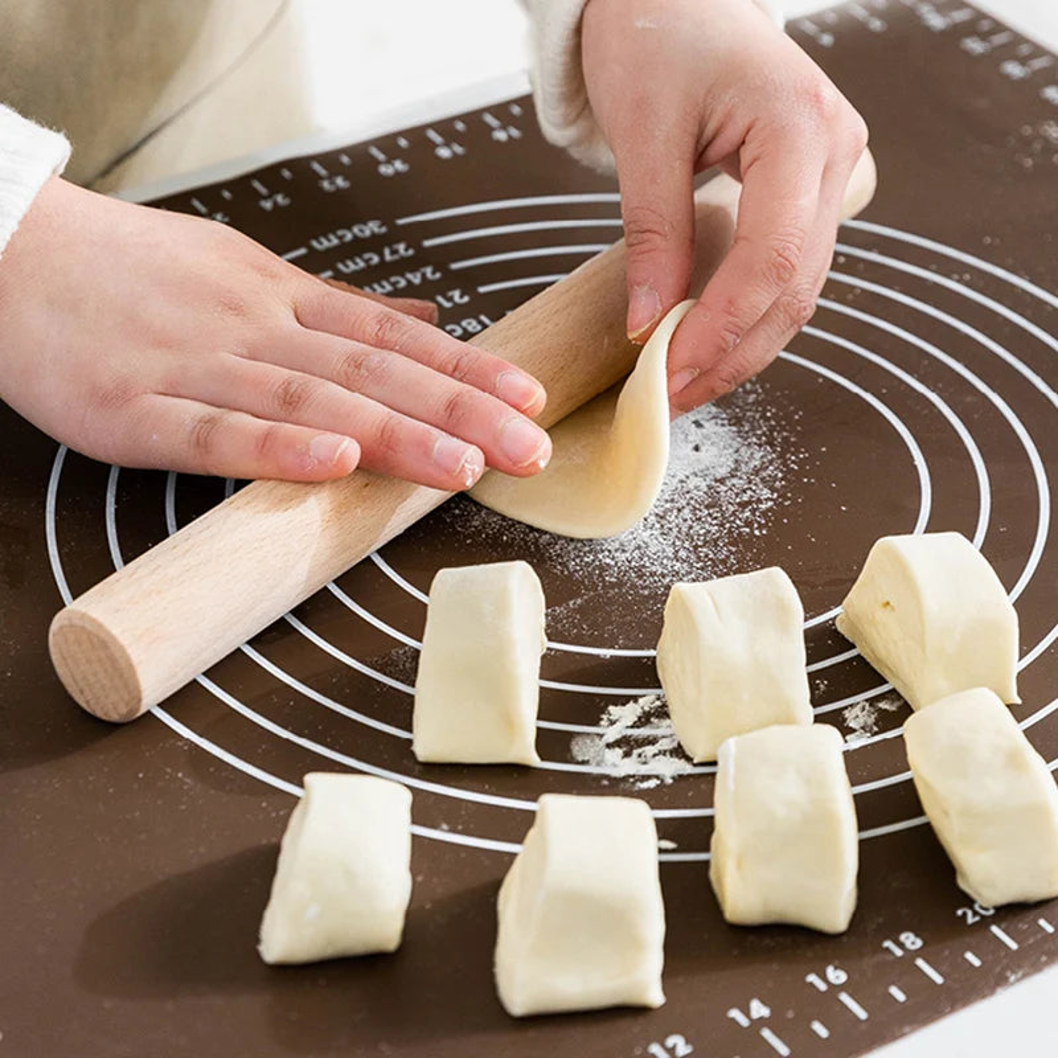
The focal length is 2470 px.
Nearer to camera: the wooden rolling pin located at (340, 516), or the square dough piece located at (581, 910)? The square dough piece.
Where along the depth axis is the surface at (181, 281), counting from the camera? 72.1 centimeters.
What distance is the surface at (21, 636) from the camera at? 68.1 centimeters.
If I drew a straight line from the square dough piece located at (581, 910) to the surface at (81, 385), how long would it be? 22.8 centimeters.
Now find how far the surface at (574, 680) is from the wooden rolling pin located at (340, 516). 7.9 centimeters.
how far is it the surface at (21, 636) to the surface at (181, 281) 11.6 centimeters.
